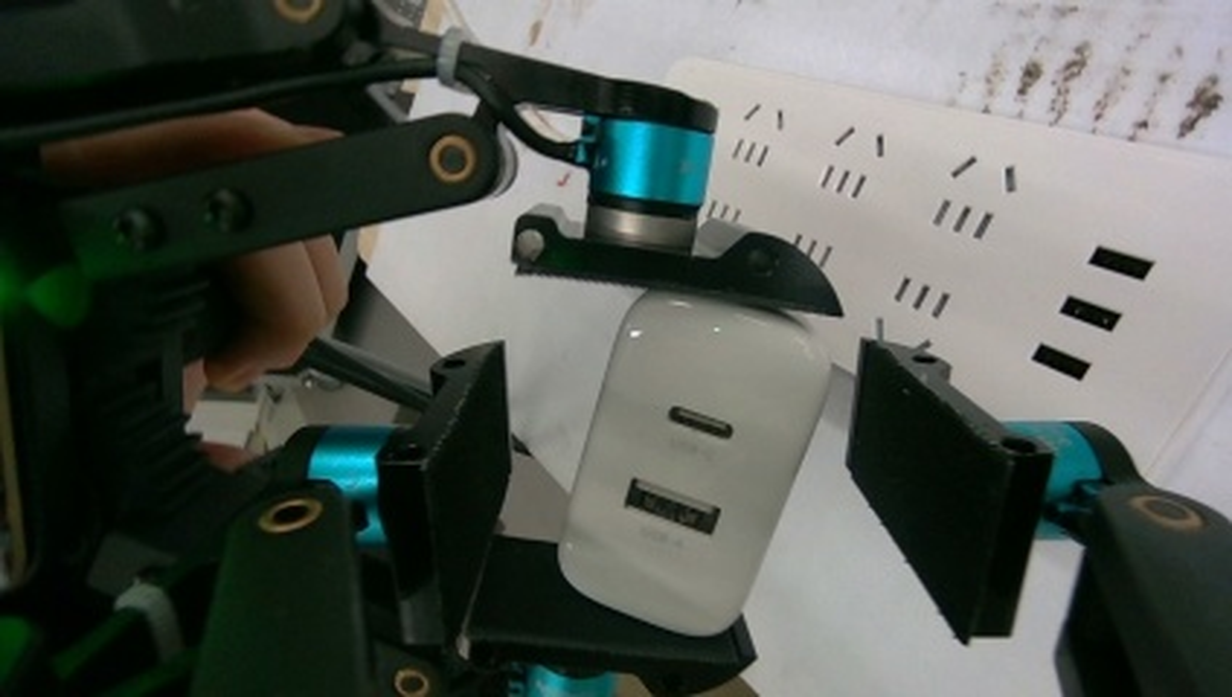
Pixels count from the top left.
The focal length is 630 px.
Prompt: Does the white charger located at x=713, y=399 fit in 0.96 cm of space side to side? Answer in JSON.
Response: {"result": false}

